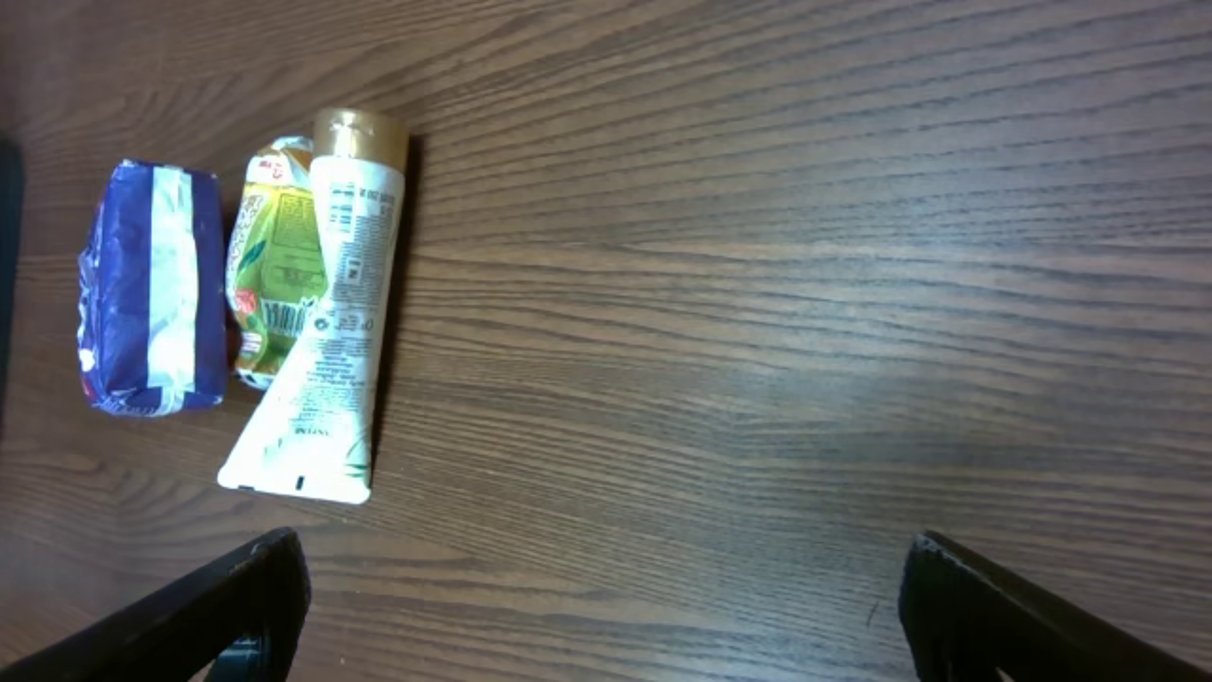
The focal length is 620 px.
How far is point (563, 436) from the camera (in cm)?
30.2
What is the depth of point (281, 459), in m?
0.325
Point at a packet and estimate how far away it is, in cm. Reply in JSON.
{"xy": [275, 264], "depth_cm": 33.8}
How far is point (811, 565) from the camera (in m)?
0.251
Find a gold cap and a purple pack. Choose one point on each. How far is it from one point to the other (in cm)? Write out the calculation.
Gold cap: at (364, 135), depth ≈ 31.0 cm
Purple pack: at (148, 334), depth ≈ 31.5 cm
Difference across the image ≈ 15.3 cm
Depth difference = 31.5 - 31.0 = 0.5 cm
Total distance = √(difference across the image² + depth difference²) = √(15.3² + 0.5²) = 15.3 cm
